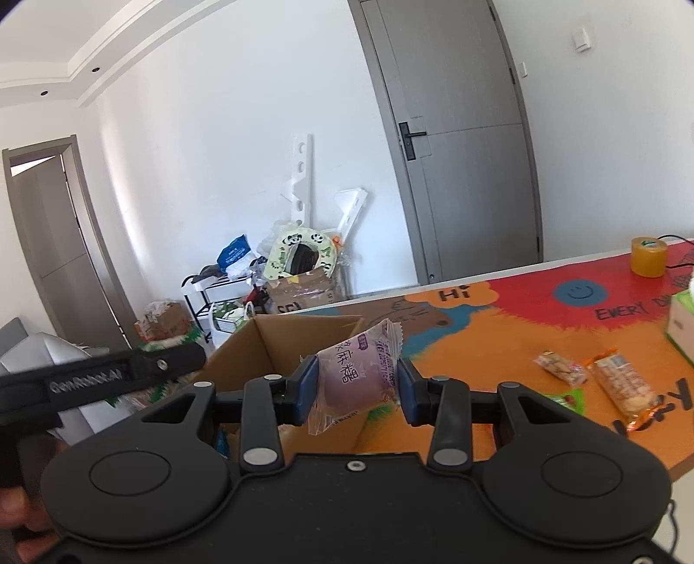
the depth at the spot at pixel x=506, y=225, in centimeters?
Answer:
~186.1 centimeters
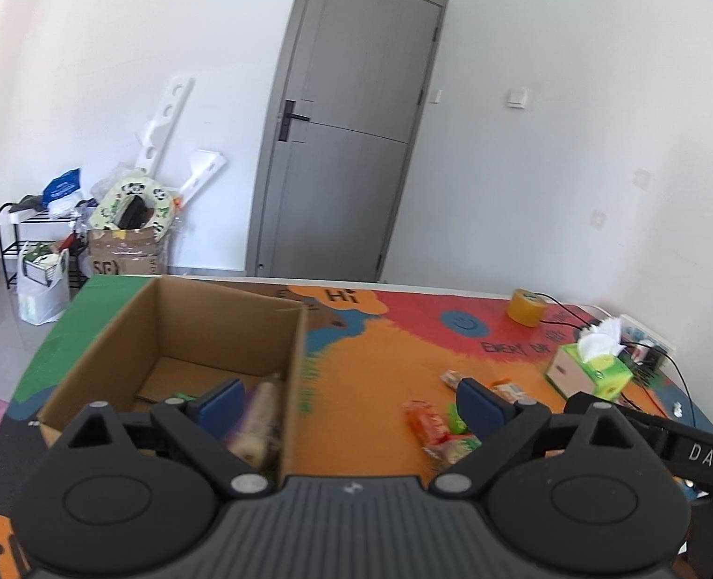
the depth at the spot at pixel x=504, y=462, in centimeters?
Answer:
~6.5 centimeters
